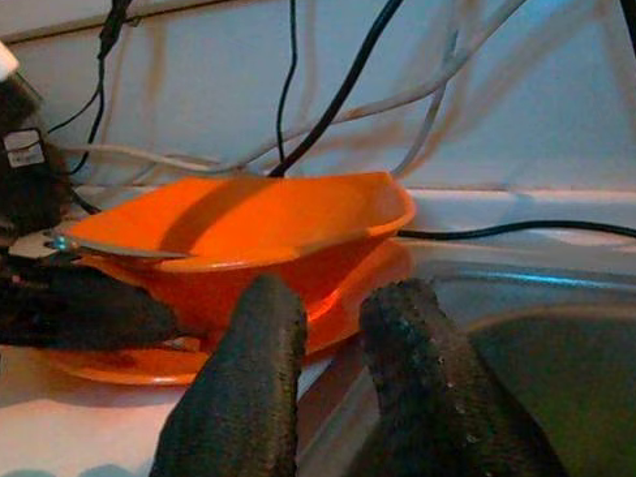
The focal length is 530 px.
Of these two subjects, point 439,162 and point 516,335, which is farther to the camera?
point 439,162

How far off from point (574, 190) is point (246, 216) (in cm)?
22.8

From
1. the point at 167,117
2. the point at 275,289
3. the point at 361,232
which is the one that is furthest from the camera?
the point at 167,117

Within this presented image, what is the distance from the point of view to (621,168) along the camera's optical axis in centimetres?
35.1

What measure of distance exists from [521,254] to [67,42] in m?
0.476

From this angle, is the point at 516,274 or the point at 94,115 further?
the point at 94,115

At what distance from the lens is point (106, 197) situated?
1.807 ft

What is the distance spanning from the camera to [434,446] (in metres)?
0.068

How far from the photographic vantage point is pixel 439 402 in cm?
7.0

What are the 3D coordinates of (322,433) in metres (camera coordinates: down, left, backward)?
(0.077, -0.002, -0.203)

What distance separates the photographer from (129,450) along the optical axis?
191mm

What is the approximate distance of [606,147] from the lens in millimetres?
350

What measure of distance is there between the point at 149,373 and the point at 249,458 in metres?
0.171

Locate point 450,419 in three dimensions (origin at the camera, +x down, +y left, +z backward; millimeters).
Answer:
(23, -17, -67)

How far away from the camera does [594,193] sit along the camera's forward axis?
360 millimetres

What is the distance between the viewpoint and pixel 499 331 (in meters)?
0.285

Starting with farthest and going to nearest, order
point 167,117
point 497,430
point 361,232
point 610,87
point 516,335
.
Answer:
point 167,117
point 610,87
point 516,335
point 361,232
point 497,430

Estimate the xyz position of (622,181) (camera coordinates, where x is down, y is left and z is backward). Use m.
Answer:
(-0.038, -0.203, -0.354)

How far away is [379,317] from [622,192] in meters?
0.328

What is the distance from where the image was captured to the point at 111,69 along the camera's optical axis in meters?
0.507

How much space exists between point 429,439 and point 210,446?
0.095 ft

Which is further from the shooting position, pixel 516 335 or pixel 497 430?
pixel 516 335

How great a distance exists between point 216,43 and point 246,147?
8.8 centimetres
